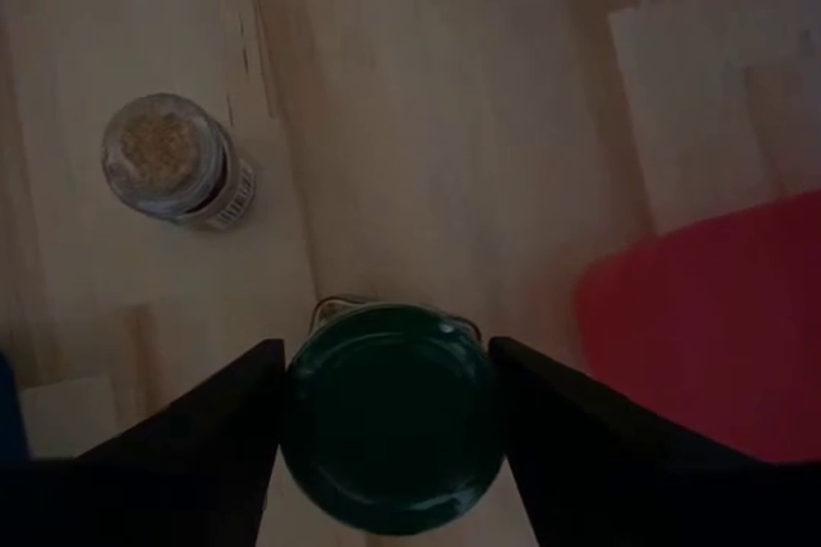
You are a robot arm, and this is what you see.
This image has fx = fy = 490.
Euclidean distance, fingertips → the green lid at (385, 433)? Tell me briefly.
Measured at the fingertips, my distance to the green lid at (385, 433) is 2.5 centimeters.
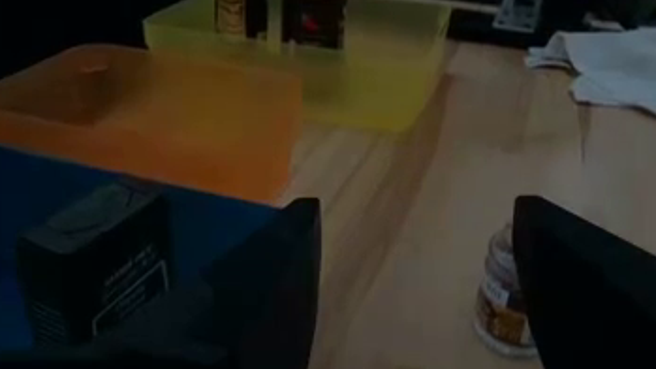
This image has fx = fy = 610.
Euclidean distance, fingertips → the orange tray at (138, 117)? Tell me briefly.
Measured at the fingertips, my distance to the orange tray at (138, 117) is 43.6 centimeters.
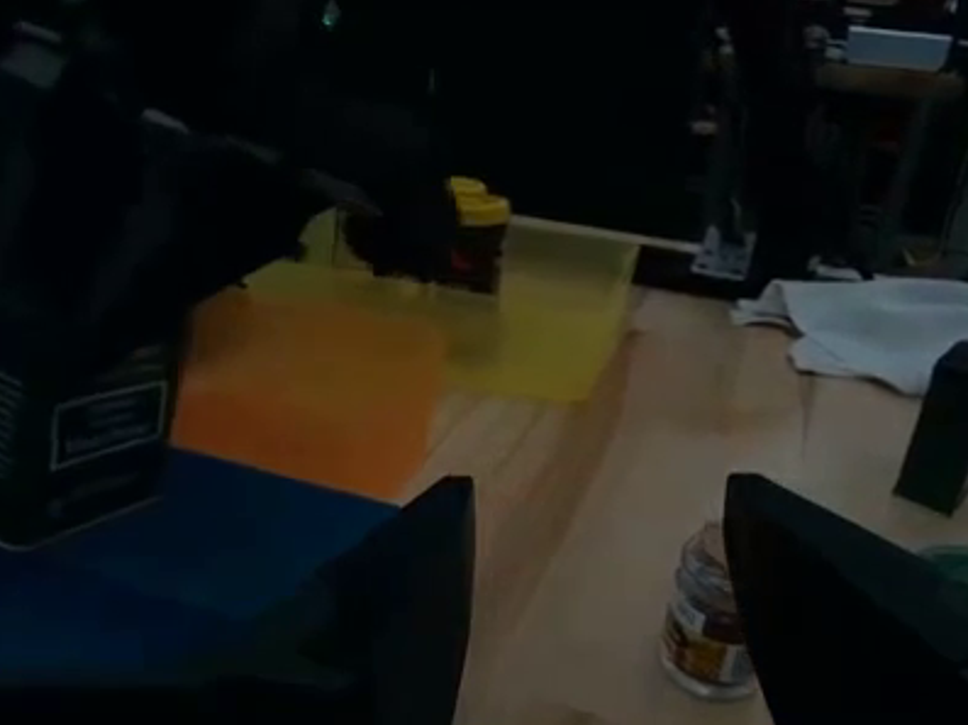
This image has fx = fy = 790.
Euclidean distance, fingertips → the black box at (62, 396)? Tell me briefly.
Measured at the fingertips, my distance to the black box at (62, 396) is 19.0 centimeters.
